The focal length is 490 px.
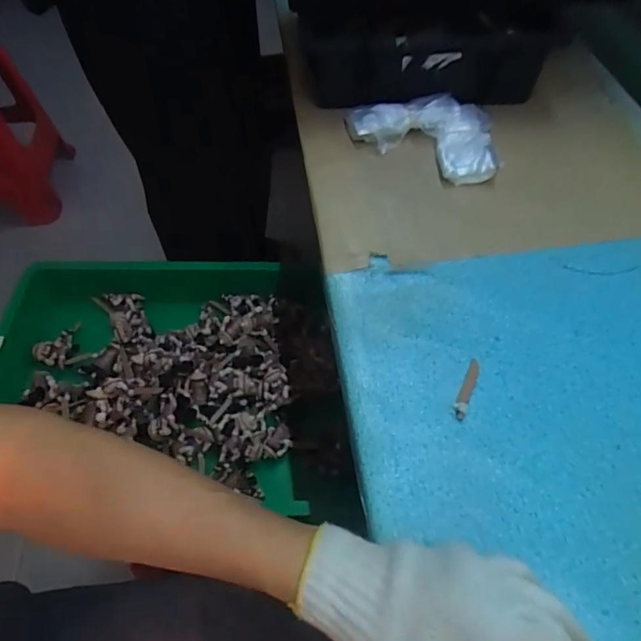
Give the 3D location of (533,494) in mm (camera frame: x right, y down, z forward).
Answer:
(158, 130, 361)

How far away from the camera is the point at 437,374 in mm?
419

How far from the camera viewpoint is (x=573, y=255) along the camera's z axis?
1.593 feet

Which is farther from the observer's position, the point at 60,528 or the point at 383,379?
the point at 383,379

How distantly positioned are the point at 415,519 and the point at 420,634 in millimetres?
102

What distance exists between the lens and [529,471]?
1.213 feet

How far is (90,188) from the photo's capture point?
1712 millimetres

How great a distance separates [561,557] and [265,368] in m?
0.438

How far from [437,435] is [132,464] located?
0.743 ft

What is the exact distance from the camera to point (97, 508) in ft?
0.998

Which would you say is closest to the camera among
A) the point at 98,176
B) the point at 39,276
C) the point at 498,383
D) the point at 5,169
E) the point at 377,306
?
the point at 498,383

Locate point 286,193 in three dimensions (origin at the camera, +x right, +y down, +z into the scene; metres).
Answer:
(-0.090, -0.333, 1.272)

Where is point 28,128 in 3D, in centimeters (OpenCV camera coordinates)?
(-93.0, -61.2, 154.6)

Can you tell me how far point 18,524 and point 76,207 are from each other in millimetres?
1697

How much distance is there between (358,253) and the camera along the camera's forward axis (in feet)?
1.611

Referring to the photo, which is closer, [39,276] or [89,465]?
[89,465]

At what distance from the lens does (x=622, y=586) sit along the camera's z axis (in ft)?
1.068

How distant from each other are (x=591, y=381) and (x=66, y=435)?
0.405m

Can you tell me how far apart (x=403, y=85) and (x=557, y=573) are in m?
0.546

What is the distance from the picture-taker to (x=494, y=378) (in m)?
0.414

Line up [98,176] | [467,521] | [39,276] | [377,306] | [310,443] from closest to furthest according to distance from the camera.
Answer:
[467,521] < [377,306] < [310,443] < [39,276] < [98,176]

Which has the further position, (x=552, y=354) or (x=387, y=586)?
(x=552, y=354)

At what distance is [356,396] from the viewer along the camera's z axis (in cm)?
40.8
